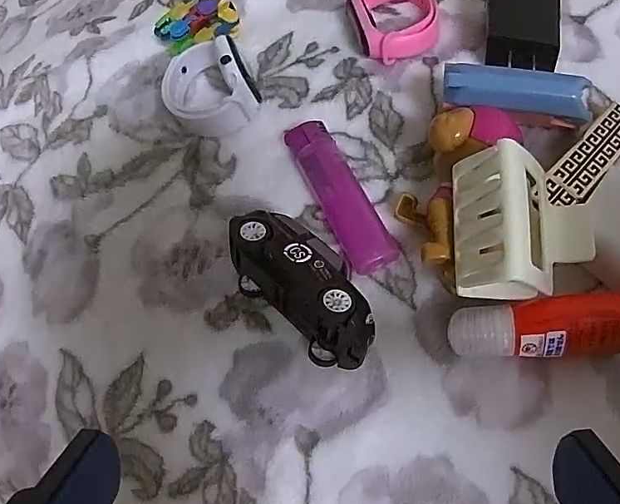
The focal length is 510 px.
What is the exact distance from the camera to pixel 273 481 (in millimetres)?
183

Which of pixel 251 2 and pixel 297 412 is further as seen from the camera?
pixel 251 2

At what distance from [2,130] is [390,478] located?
1.068 feet

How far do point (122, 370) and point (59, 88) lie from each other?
20.4 cm

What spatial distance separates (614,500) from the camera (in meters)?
0.07

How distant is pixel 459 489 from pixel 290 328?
0.09 metres

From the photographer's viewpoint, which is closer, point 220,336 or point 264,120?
point 220,336

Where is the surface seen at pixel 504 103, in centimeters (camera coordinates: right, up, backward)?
(8.4, 6.6, -20.5)

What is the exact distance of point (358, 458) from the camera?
0.18 metres

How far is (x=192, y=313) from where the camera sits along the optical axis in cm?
22.0

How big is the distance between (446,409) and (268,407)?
0.231 feet

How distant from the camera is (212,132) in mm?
256

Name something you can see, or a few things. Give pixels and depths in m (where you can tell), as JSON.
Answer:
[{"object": "purple lighter", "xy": [340, 196], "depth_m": 0.220}, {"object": "red glue bottle", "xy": [548, 326], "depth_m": 0.169}, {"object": "black toy car", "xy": [300, 287], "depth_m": 0.184}, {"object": "pink band", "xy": [394, 17]}, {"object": "cream clip", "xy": [502, 222], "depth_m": 0.160}]

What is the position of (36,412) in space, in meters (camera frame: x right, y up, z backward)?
(-0.133, -0.075, -0.213)

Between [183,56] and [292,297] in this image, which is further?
[183,56]

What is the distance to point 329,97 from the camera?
0.26 meters

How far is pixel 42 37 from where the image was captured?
34.9 centimetres

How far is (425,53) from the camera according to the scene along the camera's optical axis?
0.26m
